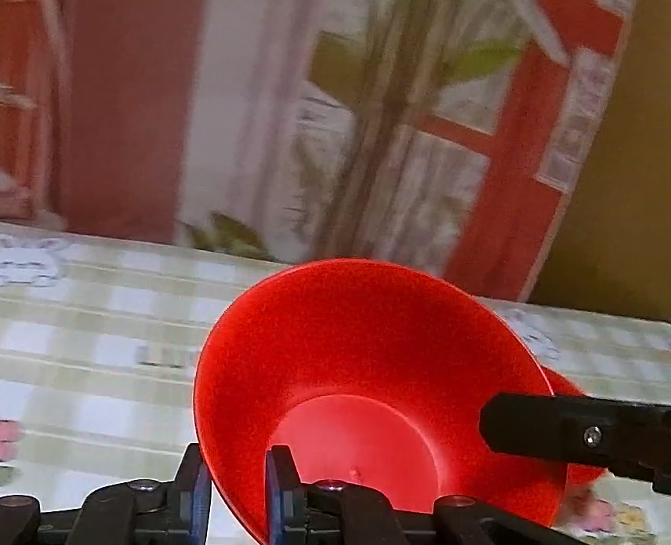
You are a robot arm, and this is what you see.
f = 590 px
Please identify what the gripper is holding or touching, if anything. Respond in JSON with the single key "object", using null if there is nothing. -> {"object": "red bowl-shaped container"}
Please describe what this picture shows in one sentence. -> A red, round, open container is at the jaws of a black gripper above a pale checked tablecloth, with another red object partly hidden behind it and a printed backdrop showing red-framed panels and leaves.
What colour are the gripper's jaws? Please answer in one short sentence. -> The gripper's jaws are black.
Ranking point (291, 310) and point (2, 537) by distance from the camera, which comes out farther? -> point (291, 310)
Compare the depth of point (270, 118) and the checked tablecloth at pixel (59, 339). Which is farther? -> point (270, 118)
